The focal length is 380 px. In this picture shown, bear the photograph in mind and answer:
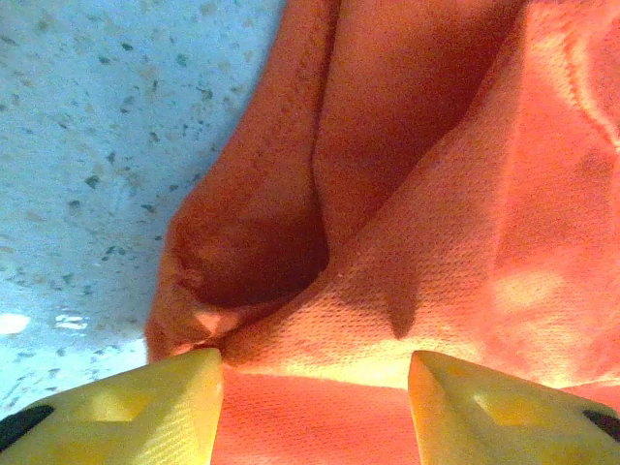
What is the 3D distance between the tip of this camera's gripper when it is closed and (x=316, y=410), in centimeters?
3.5

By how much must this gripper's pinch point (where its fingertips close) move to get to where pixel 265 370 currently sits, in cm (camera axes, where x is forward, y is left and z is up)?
(0.1, 1.2, 0.0)

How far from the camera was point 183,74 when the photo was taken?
8.5 centimetres

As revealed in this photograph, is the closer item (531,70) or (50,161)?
(50,161)

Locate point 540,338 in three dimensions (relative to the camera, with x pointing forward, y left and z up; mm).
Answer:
(124, -76, -35)

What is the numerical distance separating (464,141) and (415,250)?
2.8 centimetres

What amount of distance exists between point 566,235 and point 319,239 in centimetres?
8.1

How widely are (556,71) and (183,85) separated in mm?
103

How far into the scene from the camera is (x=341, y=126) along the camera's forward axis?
0.098 m

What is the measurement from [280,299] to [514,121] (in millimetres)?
73

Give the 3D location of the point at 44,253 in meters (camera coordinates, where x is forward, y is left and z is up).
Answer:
(0.088, 0.063, -0.005)

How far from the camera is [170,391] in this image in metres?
0.070

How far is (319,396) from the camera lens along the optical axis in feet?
0.392

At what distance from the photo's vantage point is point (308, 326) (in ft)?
0.298

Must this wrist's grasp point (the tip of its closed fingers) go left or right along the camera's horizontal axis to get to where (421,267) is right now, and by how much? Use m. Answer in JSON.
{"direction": "right", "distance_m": 0.026}

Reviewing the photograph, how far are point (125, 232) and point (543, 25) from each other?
0.122 m

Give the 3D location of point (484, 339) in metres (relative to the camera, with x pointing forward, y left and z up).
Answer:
(0.111, -0.052, -0.032)

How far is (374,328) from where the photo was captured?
0.092 metres

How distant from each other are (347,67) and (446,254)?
0.052 meters

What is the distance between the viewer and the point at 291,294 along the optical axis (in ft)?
0.326

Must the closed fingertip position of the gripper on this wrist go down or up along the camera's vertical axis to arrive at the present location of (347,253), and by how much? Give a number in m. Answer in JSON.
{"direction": "up", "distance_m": 0.029}

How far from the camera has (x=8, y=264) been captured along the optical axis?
0.283 feet

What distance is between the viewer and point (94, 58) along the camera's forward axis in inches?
3.11
